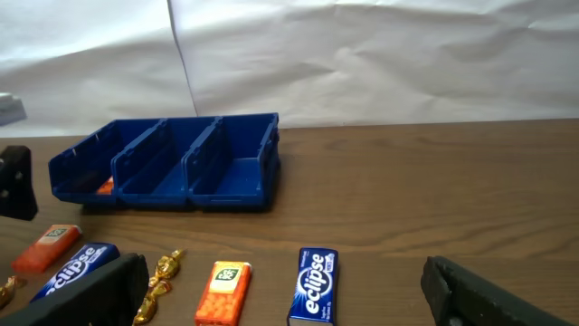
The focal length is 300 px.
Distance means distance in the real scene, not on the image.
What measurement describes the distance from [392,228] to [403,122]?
31.3 cm

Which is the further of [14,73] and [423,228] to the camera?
[14,73]

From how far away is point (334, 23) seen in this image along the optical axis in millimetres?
513

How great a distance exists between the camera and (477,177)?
1.382ft

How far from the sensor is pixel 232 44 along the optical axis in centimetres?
54.8

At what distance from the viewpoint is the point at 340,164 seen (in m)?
0.484

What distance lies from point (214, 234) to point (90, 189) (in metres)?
0.238

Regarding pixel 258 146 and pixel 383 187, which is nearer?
pixel 383 187

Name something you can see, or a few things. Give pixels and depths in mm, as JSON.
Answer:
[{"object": "blue tray", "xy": [230, 185], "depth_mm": 450}]

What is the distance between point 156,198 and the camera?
1.276 feet

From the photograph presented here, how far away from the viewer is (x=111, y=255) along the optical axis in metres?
0.324

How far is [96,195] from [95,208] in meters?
0.046

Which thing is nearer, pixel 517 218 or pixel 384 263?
pixel 384 263

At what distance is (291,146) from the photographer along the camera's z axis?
0.555 metres

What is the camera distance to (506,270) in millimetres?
285

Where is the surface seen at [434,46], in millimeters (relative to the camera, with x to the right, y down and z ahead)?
(257, -209, 516)

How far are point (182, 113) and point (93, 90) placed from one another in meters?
0.198

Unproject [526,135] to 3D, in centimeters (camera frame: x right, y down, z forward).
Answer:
(41.7, -5.3, 51.2)
